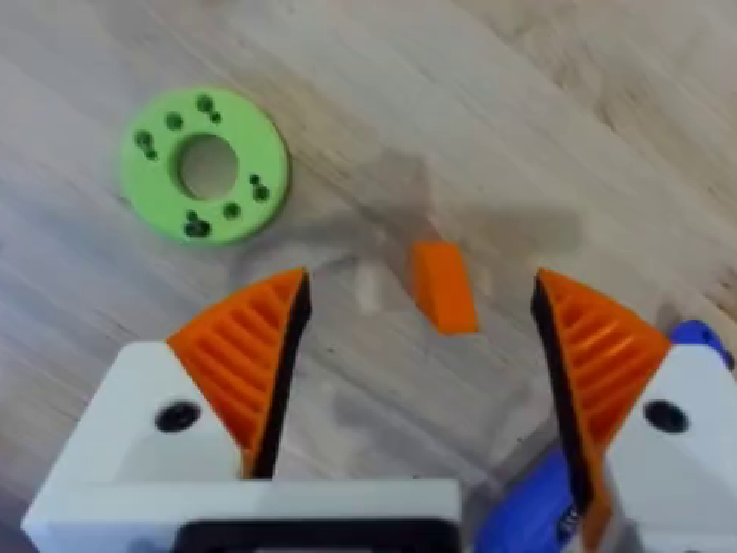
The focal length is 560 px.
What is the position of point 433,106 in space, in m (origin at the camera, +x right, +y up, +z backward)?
(0.040, 0.102, -0.335)

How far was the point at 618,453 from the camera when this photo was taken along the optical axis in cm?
10.5

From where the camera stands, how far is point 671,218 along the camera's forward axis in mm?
352

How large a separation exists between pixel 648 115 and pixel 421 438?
0.252 m

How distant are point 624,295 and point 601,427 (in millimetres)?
270

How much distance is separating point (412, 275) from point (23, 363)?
232 millimetres

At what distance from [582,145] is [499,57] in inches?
2.95

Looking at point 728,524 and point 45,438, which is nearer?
point 728,524

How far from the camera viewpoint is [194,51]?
325 mm

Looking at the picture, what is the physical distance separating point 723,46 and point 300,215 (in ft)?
0.947

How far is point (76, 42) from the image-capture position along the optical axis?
1.055 ft

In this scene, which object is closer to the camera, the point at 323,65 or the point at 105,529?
the point at 105,529

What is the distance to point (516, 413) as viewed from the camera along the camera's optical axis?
363 mm

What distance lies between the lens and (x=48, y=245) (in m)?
0.333

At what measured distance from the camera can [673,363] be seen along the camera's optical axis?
0.126m

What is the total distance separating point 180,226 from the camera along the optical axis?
1.029ft

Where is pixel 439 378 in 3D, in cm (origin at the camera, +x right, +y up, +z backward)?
(4.6, -6.5, -35.7)

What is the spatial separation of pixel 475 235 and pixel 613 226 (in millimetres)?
91

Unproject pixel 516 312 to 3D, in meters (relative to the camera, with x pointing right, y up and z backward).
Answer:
(0.095, -0.023, -0.354)

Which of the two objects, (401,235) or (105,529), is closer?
(105,529)

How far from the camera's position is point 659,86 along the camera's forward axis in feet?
1.120
